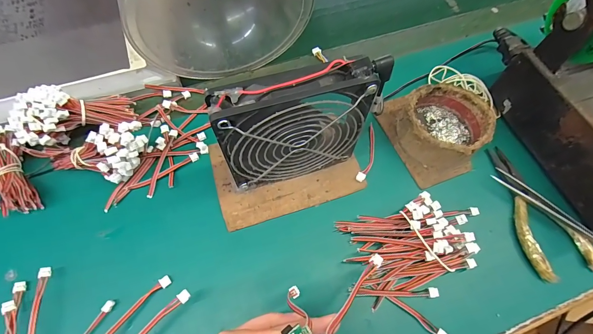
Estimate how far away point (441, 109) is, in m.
0.287
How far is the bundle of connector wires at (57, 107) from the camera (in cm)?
30.1
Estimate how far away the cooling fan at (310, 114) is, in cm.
25.0
